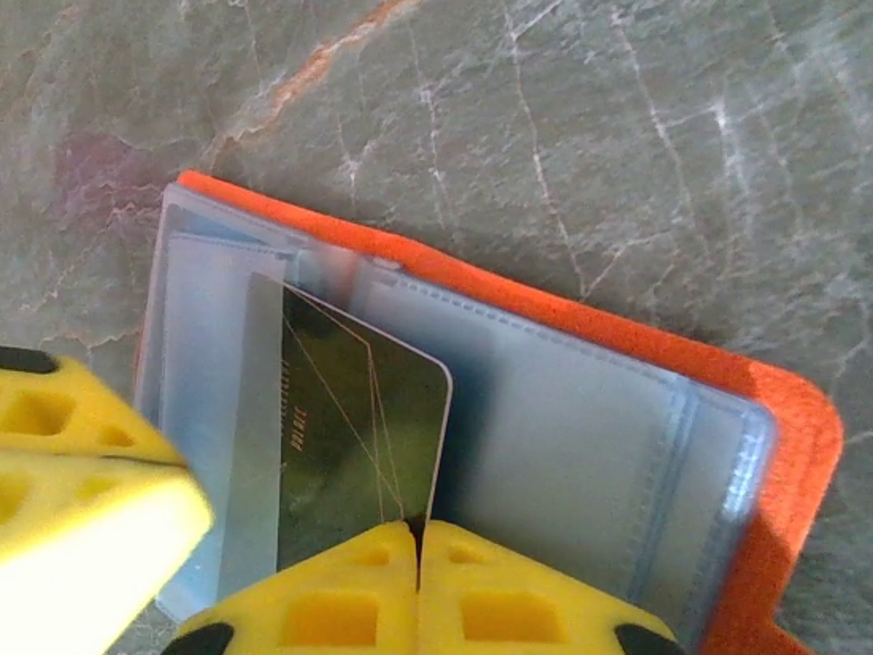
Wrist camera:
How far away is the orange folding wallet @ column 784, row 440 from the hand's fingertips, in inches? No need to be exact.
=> 2 inches.
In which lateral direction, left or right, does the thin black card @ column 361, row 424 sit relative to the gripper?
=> Left.
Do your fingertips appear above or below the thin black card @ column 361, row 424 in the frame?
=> Below.
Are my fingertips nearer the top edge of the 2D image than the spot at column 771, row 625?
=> Yes.
